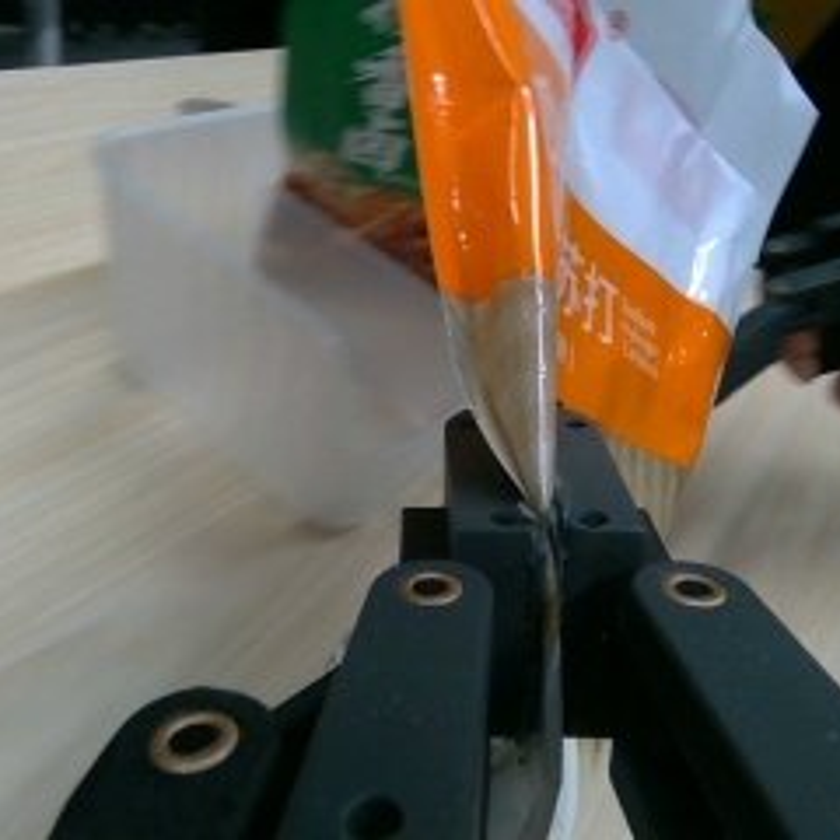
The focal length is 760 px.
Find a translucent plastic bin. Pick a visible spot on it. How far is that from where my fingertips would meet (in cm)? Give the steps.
Where the fingertips would meet: pixel (513, 470), depth ≈ 11.4 cm
Translucent plastic bin: pixel (281, 327), depth ≈ 22.4 cm
Ahead = object depth − fingertip depth = 22.4 − 11.4 = 11.0 cm
Right of the fingertips ≈ -5.9 cm
Down from the fingertips ≈ -3.5 cm
Distance = √(ahead² + right² + down²) = √(11.0² + (-5.9)² + (-3.5)²) = 13.0 cm
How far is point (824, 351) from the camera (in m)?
0.28
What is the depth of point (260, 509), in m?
0.28
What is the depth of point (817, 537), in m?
0.38
